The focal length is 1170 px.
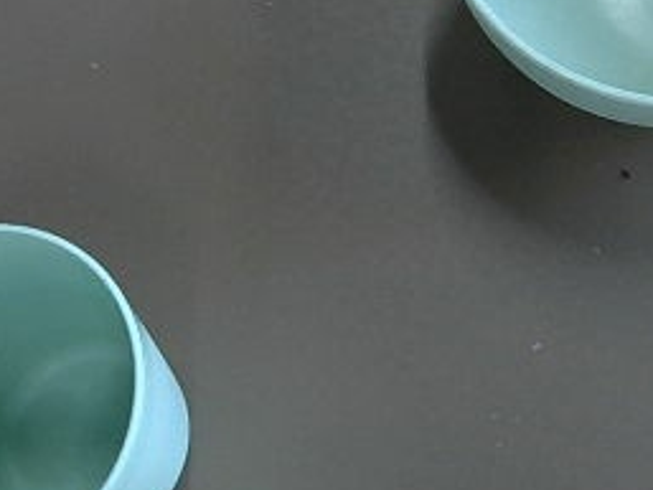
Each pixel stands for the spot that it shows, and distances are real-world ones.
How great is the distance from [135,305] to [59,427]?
0.041 m

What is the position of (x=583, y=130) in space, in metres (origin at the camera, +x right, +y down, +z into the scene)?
(0.078, -0.035, 0.351)

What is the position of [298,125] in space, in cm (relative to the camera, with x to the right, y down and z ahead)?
(-0.9, -3.7, 36.3)

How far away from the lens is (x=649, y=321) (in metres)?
0.332

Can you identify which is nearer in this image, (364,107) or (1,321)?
(1,321)

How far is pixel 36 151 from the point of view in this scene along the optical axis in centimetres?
37.2

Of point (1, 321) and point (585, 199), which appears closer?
point (1, 321)

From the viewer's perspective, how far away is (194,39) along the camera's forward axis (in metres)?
0.376

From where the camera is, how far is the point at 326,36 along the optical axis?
0.370 meters

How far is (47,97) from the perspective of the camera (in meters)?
0.377

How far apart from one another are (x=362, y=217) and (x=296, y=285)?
1.12 inches

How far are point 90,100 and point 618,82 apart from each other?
164 millimetres

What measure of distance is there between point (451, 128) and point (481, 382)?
0.078 metres

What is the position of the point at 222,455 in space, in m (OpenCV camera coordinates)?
(-0.029, 0.060, 0.337)

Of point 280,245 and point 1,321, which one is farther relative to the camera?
point 280,245

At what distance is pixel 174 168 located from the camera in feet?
1.195

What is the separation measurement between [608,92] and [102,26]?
171 millimetres

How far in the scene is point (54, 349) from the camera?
34.4cm

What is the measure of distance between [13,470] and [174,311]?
63 mm

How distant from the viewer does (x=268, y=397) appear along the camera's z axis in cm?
34.0

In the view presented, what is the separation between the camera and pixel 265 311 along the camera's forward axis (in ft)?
1.140
